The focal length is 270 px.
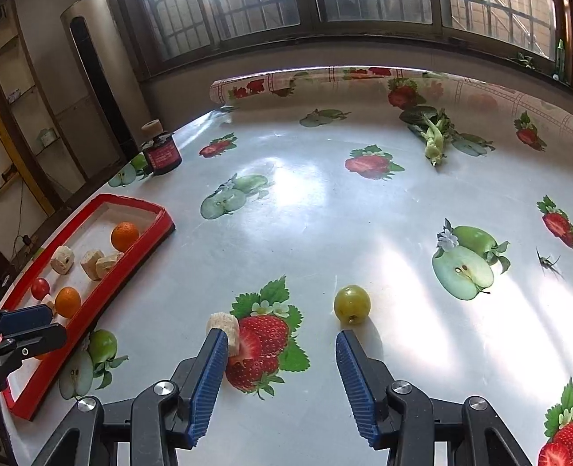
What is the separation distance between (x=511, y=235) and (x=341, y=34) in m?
1.227

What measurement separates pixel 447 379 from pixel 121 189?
0.523m

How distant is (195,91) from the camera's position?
1.622 m

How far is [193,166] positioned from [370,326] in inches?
14.47

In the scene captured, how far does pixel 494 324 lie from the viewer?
15.5cm

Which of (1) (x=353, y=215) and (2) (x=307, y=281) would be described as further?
(1) (x=353, y=215)

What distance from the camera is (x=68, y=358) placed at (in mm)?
193

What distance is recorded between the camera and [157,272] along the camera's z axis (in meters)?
0.259

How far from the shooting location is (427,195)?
27.1 cm

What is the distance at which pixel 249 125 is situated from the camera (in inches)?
20.04

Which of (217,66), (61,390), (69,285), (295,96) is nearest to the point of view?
(61,390)

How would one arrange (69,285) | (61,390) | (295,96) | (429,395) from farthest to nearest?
(295,96) → (69,285) → (61,390) → (429,395)

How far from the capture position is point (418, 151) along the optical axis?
34.1 cm

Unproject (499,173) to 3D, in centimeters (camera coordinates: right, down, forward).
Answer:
(28.9, -9.1, 28.5)

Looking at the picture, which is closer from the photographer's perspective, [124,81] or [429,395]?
[429,395]

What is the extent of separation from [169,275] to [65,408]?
179mm

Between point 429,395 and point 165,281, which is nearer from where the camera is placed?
point 429,395

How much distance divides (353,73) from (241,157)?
259mm

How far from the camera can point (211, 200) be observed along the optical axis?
1.096ft

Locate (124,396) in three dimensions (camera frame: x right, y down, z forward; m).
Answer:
(-0.132, 0.128, 0.162)

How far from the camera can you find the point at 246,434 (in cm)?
13.7

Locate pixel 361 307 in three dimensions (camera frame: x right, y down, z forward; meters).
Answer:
(0.050, 0.048, 0.172)

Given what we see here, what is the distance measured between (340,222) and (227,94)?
0.442 metres
